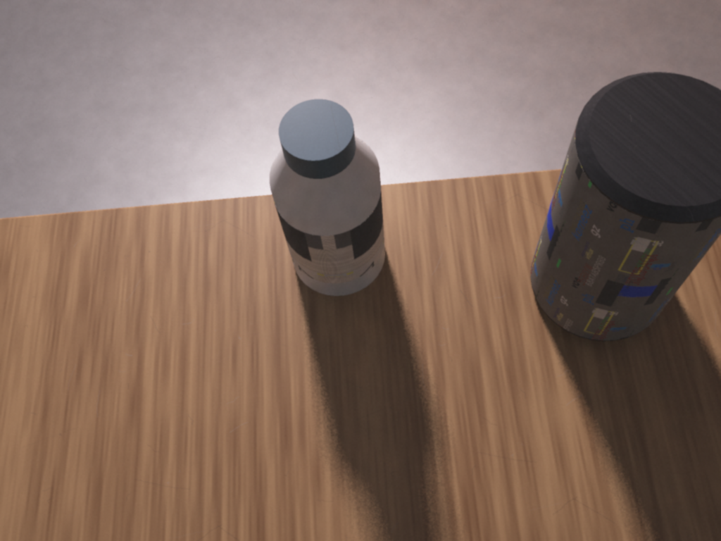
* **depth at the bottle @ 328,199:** 12.1 in
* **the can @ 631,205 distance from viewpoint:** 10.2 in
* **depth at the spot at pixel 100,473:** 13.7 in
